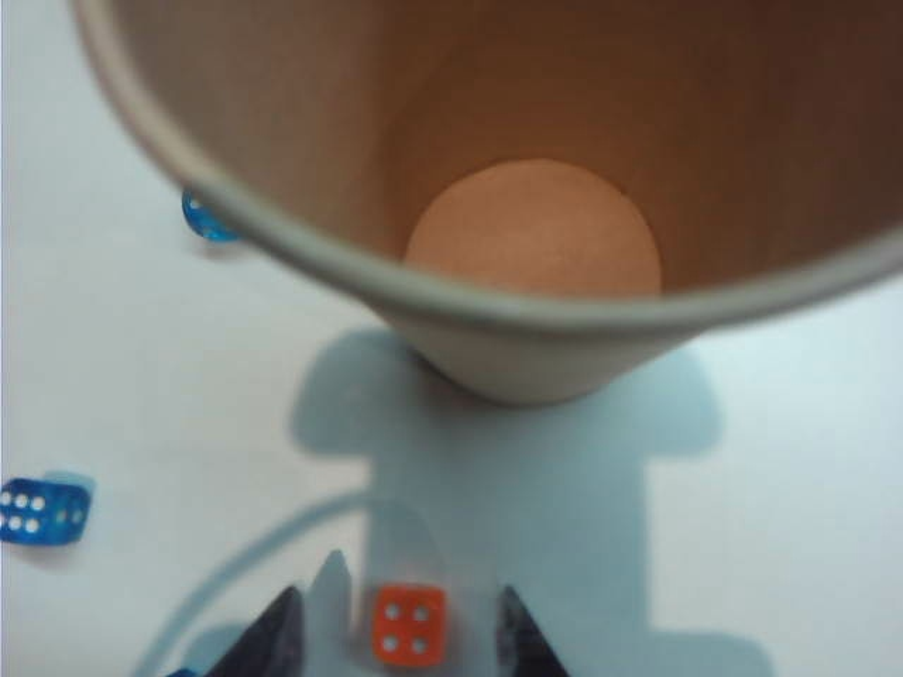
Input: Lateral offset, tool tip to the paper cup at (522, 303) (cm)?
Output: 1.3 cm right
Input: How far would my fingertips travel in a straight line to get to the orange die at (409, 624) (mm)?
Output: 16 mm
